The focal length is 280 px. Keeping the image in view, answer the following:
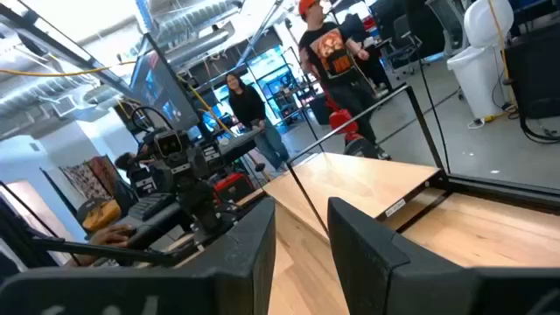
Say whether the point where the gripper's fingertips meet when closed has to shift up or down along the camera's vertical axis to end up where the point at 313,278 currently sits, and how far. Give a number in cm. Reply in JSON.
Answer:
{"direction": "down", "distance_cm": 15.5}

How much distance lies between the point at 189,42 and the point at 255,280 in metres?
4.858

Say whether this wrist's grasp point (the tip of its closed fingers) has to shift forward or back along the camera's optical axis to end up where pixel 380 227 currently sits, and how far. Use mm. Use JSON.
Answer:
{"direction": "back", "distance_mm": 31}

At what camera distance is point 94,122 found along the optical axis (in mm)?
3933

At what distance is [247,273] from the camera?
5.5 centimetres

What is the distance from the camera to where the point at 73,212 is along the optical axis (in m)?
3.412

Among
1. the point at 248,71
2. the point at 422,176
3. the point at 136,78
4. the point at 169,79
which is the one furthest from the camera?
the point at 248,71

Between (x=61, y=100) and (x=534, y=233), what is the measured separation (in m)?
4.675

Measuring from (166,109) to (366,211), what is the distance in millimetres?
1066

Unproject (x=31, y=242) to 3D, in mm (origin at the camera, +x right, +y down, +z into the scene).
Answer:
(-532, 181, 602)

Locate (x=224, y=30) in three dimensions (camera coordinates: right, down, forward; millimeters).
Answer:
(-852, -2039, 4459)

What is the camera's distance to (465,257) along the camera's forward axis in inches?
12.23

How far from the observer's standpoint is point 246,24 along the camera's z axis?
4.457 meters

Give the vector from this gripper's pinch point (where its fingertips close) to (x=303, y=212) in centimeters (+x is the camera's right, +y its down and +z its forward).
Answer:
(3.5, 7.9, 41.0)

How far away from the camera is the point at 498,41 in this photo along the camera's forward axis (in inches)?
78.80

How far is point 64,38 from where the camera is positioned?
8.588 ft

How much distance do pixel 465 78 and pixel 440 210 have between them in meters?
2.376

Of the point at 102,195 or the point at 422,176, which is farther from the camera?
the point at 102,195

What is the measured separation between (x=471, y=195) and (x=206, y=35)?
4.723 metres

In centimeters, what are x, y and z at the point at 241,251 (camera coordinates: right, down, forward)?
(-0.8, 2.1, 6.4)

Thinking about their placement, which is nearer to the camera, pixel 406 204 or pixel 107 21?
pixel 406 204

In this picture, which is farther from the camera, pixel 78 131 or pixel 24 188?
pixel 78 131

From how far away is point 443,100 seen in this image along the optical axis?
316.2 cm

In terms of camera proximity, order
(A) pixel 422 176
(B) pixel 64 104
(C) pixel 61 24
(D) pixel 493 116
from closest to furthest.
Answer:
(A) pixel 422 176 < (D) pixel 493 116 < (C) pixel 61 24 < (B) pixel 64 104

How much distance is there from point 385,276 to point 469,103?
2.857m

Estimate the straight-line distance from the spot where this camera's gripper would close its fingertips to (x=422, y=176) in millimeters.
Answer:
370

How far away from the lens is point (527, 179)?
1503 millimetres
